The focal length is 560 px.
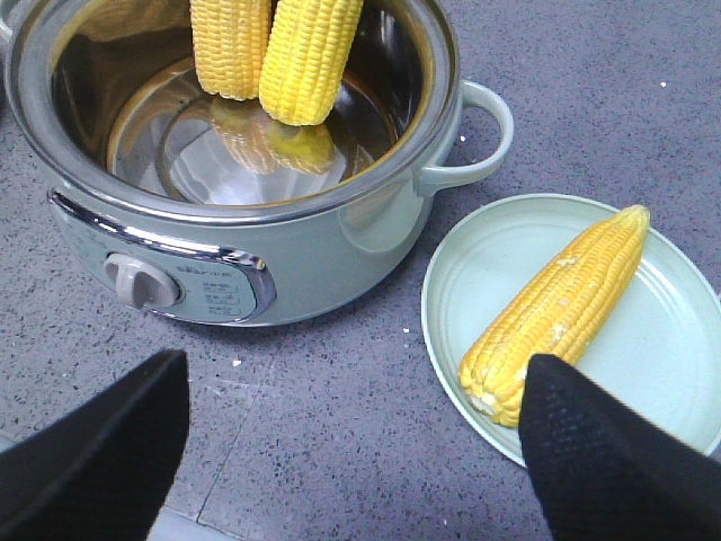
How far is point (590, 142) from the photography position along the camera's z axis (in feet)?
1.555

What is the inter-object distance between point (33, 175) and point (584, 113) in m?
0.448

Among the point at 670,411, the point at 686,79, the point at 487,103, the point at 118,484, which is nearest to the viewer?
the point at 118,484

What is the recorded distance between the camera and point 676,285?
1.251 ft

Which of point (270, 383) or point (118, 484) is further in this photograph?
point (270, 383)

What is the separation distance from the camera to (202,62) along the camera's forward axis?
1.202ft

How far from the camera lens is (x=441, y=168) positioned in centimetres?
28.7

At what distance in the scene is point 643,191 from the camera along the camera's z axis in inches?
17.74

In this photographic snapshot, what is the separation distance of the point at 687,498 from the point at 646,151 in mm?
465

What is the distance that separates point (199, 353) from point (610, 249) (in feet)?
0.878

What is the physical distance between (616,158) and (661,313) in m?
0.149

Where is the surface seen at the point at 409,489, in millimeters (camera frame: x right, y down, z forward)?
(26, 137, 323)

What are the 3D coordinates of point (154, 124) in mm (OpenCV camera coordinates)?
(-146, -89, 389)

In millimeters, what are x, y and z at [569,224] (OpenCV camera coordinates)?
(148, -20, 406)

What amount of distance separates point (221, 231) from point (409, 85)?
166 millimetres

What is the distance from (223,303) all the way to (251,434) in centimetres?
9.2

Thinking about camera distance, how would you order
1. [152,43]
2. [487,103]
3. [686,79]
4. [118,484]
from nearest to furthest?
[118,484] → [487,103] → [152,43] → [686,79]

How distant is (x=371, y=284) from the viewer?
0.344 meters

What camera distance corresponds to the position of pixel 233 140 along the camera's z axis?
0.394m

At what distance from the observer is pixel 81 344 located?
352mm

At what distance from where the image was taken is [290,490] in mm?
318

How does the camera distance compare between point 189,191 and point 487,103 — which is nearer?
point 487,103

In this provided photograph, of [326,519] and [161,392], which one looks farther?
[326,519]
